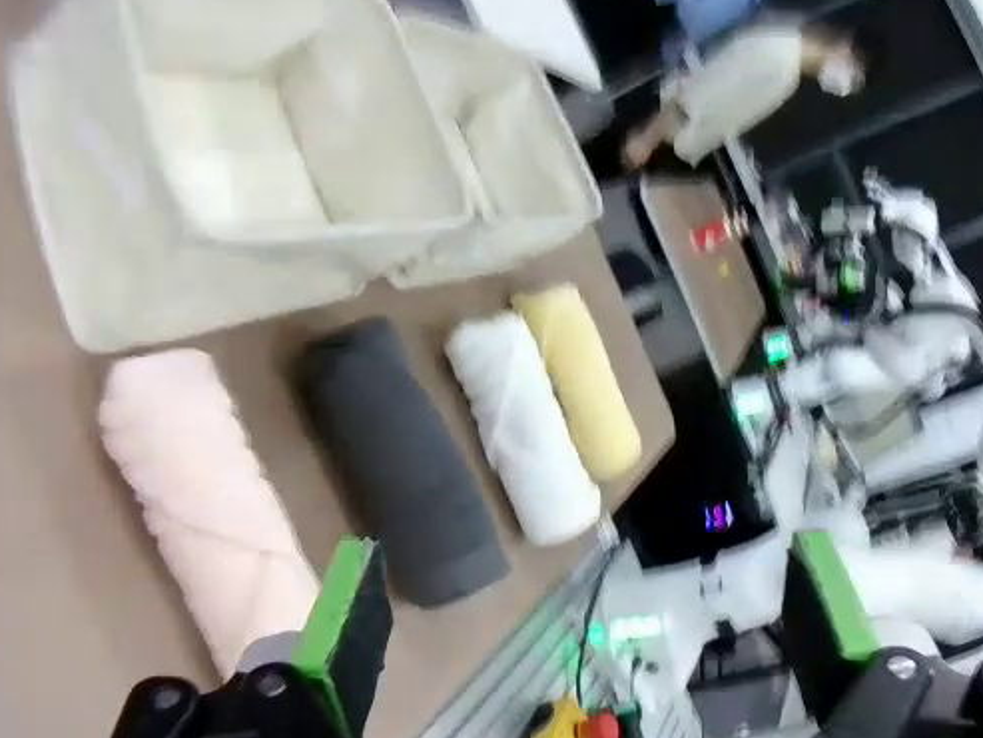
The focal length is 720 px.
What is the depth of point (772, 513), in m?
1.997
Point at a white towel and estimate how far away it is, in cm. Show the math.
Pixel: (495, 360)
Edge pixels: (477, 319), (570, 537)
Apparent size = √((570 − 477)² + (537 − 319)²) = 237 px
Actual size ≈ 21.5 cm
Distance from the camera = focal length × actual size / apparent size = 720 × 21.5 / 237 = 65.3 cm
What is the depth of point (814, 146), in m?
3.914
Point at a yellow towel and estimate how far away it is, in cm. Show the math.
Pixel: (603, 425)
Edge pixels: (544, 292), (624, 472)
Apparent size = √((624 − 544)² + (472 − 292)²) = 197 px
Actual size ≈ 22.4 cm
Distance from the camera = focal length × actual size / apparent size = 720 × 22.4 / 197 = 81.9 cm
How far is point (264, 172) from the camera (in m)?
0.528
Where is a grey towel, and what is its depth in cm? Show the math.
Pixel: (407, 479)
Edge pixels: (335, 336), (464, 595)
Apparent size = √((464 − 335)² + (595 − 336)²) = 289 px
Actual size ≈ 19.7 cm
Distance from the camera = focal length × actual size / apparent size = 720 × 19.7 / 289 = 49.1 cm
